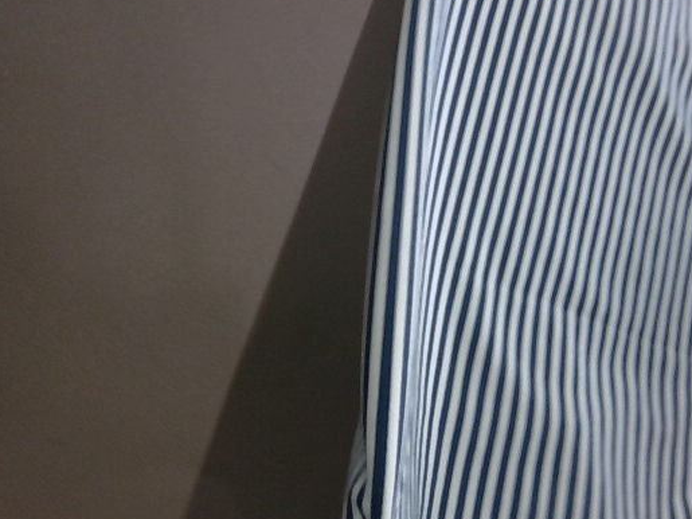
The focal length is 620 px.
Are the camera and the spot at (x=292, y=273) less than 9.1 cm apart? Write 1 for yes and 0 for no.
0

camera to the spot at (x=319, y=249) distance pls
Approximately 22.1 cm.

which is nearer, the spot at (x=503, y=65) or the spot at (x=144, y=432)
The spot at (x=144, y=432).

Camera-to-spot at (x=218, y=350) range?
About 20.6 cm from the camera.

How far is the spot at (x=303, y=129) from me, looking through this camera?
22.4 cm or so.

